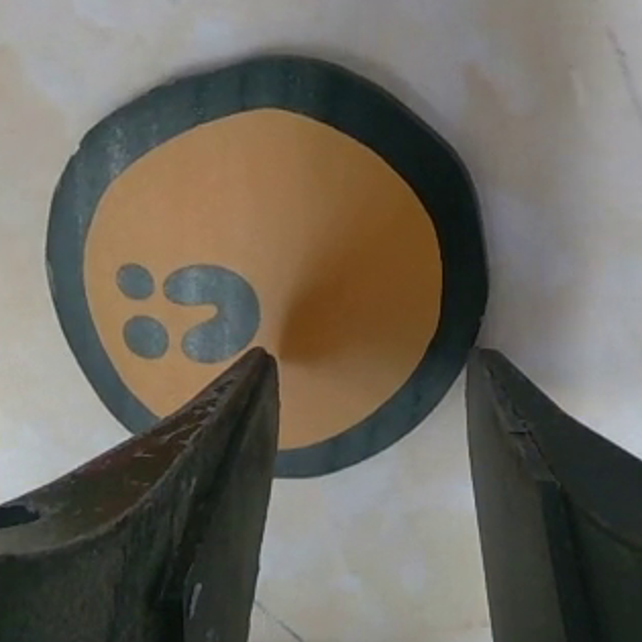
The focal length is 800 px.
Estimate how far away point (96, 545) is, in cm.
5.8
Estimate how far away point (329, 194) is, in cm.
14.2
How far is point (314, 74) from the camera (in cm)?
13.6
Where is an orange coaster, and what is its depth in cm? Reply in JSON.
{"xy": [268, 202], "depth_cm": 14.4}
